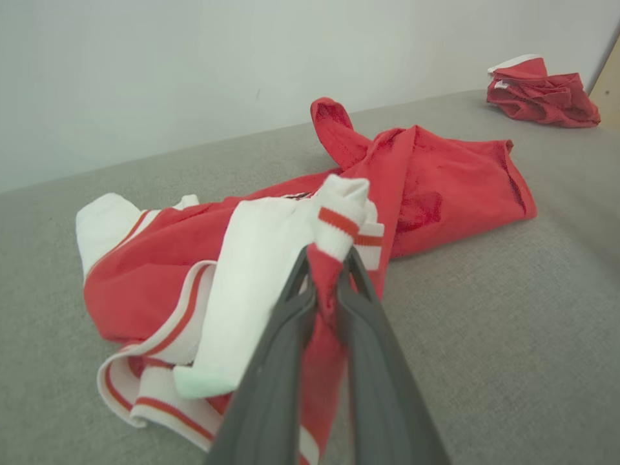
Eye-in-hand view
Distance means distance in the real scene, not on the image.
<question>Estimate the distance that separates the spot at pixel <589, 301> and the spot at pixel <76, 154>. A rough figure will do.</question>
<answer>609 mm.</answer>
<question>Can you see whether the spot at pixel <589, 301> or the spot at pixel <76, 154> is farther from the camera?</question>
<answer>The spot at pixel <76, 154>.</answer>
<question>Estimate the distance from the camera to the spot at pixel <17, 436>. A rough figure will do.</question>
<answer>147 mm.</answer>
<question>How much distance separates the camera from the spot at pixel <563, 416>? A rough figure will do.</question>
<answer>159 mm.</answer>
